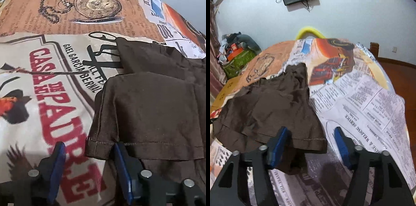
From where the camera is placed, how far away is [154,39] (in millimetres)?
308

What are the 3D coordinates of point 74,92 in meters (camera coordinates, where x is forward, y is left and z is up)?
(0.176, 0.035, 0.013)

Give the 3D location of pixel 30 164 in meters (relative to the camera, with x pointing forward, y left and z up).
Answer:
(0.106, 0.061, -0.053)

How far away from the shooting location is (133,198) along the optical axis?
0.205 ft

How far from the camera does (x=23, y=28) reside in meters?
0.251

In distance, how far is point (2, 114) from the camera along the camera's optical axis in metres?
0.123

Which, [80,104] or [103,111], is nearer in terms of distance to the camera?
[103,111]

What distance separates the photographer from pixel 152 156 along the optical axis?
11.6cm

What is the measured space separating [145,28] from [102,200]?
36.4 cm

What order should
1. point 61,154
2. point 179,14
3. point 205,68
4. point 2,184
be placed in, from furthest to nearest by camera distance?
point 179,14, point 205,68, point 61,154, point 2,184

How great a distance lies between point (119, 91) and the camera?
137 millimetres

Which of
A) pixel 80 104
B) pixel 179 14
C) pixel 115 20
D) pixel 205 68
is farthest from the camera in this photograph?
pixel 179 14

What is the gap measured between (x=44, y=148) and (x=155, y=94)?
0.116 metres

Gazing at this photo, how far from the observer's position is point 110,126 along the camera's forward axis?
126mm

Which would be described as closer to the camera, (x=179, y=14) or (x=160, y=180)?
(x=160, y=180)

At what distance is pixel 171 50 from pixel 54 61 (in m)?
0.211

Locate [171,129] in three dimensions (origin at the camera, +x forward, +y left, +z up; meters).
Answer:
(0.128, -0.066, -0.025)

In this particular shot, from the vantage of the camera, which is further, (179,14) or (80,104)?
(179,14)

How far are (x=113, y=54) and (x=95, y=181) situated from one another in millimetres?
191

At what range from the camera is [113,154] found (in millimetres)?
116

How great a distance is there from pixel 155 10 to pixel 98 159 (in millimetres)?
551

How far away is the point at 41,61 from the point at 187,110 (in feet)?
0.719

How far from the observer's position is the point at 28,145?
11.4 cm
